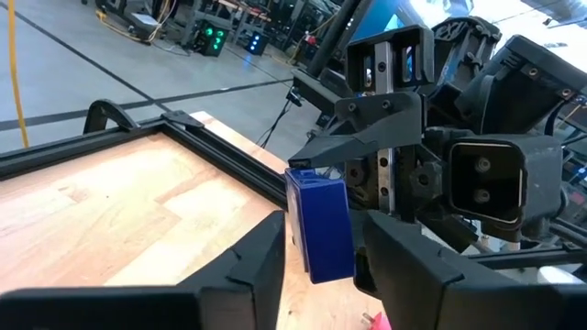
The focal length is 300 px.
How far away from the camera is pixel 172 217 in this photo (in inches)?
15.02

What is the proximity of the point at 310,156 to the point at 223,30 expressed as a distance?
5127 mm

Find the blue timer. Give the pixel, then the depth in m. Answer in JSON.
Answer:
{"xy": [320, 225], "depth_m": 0.098}

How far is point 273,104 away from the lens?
4.263 m

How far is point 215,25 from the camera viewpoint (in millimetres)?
4533

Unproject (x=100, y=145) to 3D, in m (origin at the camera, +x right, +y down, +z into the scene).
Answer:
(-0.276, -0.033, 0.416)

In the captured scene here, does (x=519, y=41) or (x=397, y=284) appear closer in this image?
(x=397, y=284)

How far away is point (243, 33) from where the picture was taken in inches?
220.25

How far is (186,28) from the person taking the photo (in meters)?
4.339

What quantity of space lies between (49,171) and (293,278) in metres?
0.324

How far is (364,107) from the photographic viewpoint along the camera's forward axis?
0.603 feet

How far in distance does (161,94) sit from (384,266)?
9.978 ft

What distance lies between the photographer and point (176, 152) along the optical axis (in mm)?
504

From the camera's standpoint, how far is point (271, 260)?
77 millimetres

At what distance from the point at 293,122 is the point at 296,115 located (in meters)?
0.365

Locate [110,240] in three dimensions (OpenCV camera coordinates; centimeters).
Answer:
(-19.6, 7.6, 31.1)

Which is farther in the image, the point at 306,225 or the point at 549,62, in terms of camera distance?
the point at 549,62

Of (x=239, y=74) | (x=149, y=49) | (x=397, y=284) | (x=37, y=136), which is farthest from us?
(x=239, y=74)
